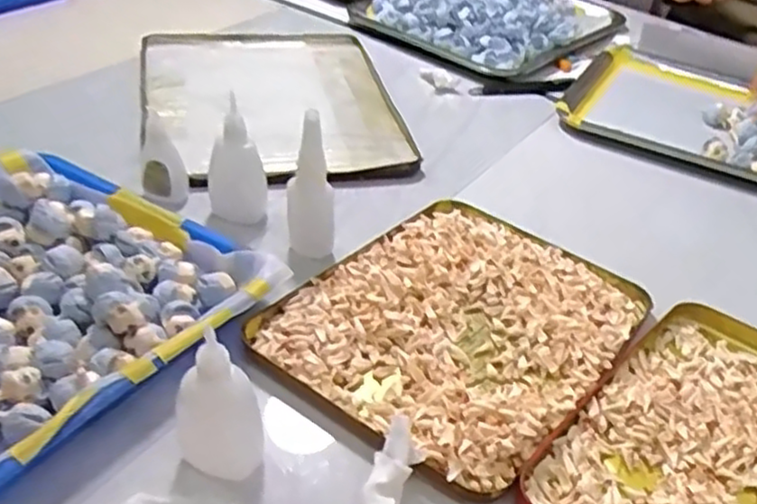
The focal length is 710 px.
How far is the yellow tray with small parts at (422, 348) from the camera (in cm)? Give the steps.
Edges: (270, 306), (518, 477)
True size ≈ 20.9 cm
Apparent size = √((518 - 270)² + (477 - 306)²) = 301 px
Depth = focal length × true size / apparent size = 710 × 20.9 / 301 = 49.3 cm
